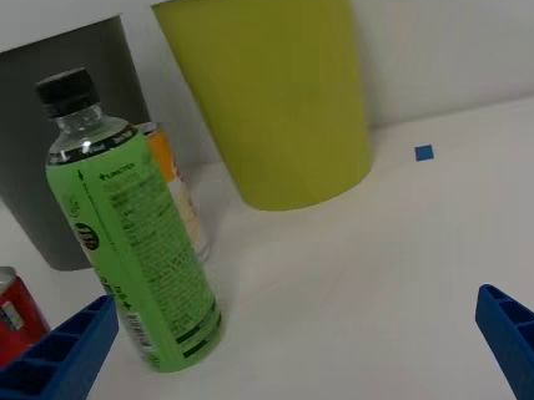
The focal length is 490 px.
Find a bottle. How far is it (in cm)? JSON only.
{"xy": [106, 182], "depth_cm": 27.9}
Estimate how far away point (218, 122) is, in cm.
48.4
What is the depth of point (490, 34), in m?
0.588
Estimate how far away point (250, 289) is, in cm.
39.9
